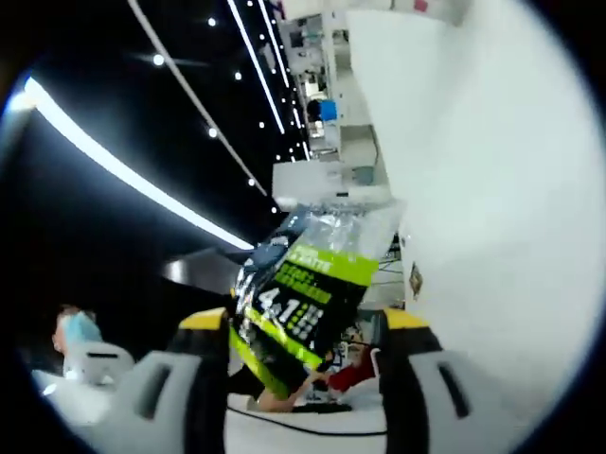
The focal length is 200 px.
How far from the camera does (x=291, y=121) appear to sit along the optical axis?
5.57 m

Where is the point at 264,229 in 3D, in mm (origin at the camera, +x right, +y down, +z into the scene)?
(-950, 109, 4669)

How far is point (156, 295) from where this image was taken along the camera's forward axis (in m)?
1.74

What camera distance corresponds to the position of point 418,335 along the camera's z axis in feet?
0.23

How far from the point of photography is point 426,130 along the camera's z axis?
245 millimetres

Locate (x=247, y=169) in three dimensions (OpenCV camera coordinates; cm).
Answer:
(-115.4, -111.9, 380.6)

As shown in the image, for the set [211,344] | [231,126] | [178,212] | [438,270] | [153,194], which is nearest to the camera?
[211,344]

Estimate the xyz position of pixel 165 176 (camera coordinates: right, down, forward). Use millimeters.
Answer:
(-1733, -604, 1970)

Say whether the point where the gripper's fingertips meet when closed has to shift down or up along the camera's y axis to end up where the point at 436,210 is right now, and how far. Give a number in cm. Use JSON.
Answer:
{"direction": "up", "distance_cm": 7.8}

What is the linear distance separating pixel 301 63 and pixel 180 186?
193.68 inches

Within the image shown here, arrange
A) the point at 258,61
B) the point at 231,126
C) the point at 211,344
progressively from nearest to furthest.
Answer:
the point at 211,344, the point at 231,126, the point at 258,61

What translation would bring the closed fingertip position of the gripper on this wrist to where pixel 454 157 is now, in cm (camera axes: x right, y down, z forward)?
(17.7, -14.0, 5.9)

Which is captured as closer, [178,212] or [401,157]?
[401,157]

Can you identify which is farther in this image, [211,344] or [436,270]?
[436,270]

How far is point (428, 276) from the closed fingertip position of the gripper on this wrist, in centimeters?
26.5

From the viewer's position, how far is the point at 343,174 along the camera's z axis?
4.24 metres

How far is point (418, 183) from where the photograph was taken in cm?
31.7

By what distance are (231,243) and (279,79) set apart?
5.03 meters

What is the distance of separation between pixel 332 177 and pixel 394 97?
4252mm

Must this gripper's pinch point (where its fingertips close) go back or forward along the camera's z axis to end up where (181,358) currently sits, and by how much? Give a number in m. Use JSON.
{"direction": "back", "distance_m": 0.075}

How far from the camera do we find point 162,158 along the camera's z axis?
1.89 meters

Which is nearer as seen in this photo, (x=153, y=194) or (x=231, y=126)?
(x=153, y=194)

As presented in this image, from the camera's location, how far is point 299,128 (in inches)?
218.02

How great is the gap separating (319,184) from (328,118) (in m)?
1.99

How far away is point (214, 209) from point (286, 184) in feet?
7.30

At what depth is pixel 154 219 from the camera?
1.83 m

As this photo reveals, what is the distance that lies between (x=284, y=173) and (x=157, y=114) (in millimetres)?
3501
